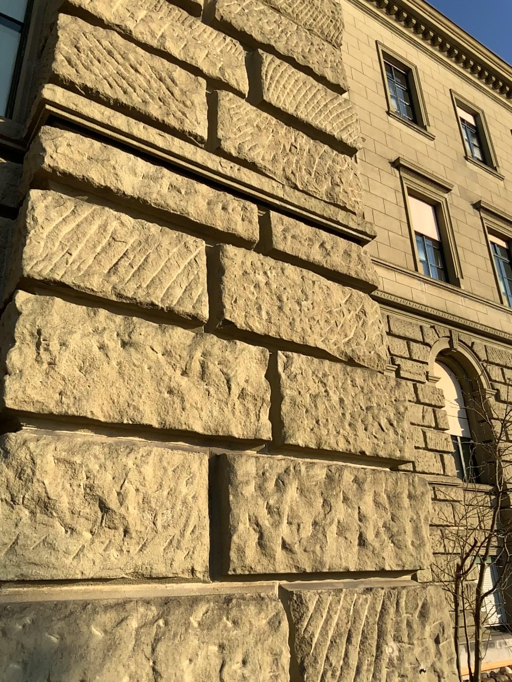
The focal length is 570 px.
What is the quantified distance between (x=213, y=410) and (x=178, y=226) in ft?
2.90

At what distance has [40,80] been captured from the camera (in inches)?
106

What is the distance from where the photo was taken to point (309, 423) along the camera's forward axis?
253 centimetres

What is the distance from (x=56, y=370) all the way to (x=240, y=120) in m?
1.86

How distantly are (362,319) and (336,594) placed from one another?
1419mm

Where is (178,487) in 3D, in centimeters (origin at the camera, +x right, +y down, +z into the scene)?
(-28, 56, 208)

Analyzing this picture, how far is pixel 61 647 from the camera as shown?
163 centimetres

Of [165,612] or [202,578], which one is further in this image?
[202,578]

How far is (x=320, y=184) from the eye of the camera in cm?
336

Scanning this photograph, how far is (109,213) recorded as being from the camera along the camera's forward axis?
2410 millimetres

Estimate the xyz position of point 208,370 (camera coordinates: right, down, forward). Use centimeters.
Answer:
(-19, 15, 235)

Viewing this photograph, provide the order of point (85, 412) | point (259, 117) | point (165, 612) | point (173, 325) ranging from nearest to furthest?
1. point (165, 612)
2. point (85, 412)
3. point (173, 325)
4. point (259, 117)

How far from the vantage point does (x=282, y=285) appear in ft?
9.22

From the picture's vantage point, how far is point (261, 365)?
99.5 inches

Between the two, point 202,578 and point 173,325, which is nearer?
point 202,578

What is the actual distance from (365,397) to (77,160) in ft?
5.61

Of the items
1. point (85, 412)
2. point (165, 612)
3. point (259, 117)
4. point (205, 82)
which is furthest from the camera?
point (259, 117)

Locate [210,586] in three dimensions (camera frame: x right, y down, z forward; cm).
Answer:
(-16, 89, 201)

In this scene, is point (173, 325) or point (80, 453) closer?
point (80, 453)

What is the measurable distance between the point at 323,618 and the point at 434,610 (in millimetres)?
631

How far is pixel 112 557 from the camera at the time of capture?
1.85 metres

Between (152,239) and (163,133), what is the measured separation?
610 mm

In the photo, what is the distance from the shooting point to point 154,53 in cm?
291
